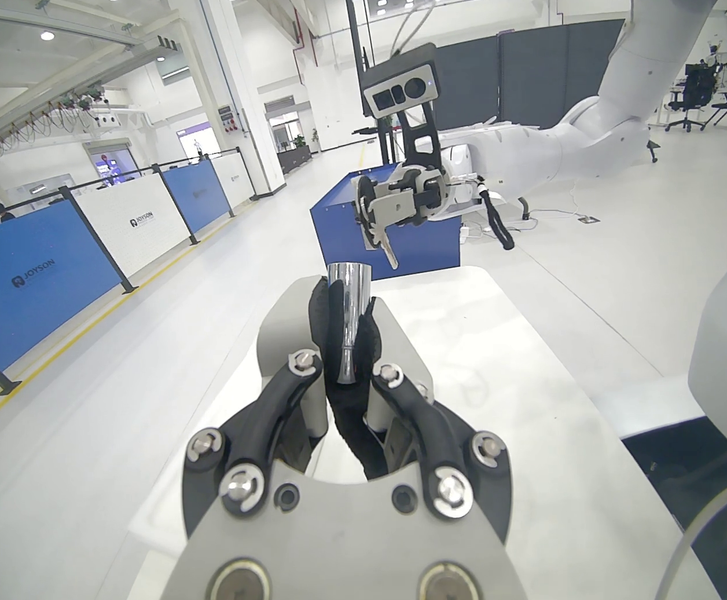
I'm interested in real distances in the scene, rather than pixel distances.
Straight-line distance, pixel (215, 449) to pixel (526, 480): 378 mm.
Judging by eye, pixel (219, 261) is 3188 mm from the camera.
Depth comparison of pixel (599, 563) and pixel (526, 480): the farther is pixel (526, 480).
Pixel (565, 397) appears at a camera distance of 397 mm.
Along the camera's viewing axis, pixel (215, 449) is 68 mm out.
